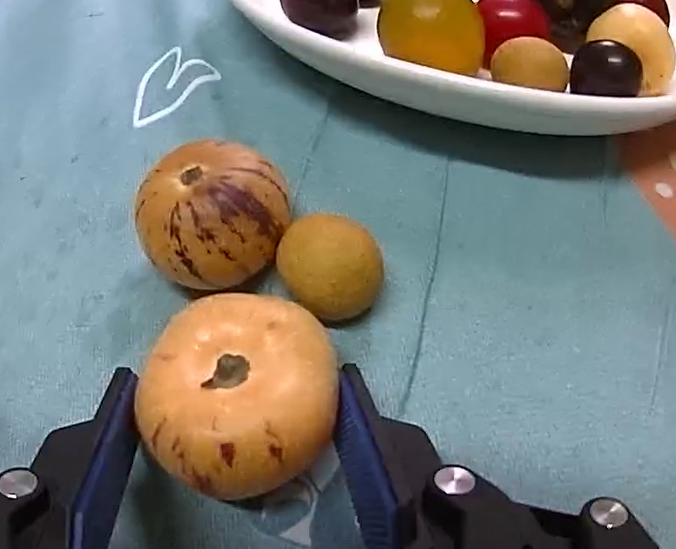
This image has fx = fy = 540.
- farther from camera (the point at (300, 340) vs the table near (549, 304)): table near (549, 304)
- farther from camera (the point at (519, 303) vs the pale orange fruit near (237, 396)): point at (519, 303)
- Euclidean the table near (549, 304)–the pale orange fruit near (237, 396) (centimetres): 9.2
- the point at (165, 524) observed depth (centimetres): 10.9
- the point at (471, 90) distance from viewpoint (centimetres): 14.6
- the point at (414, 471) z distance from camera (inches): 3.4
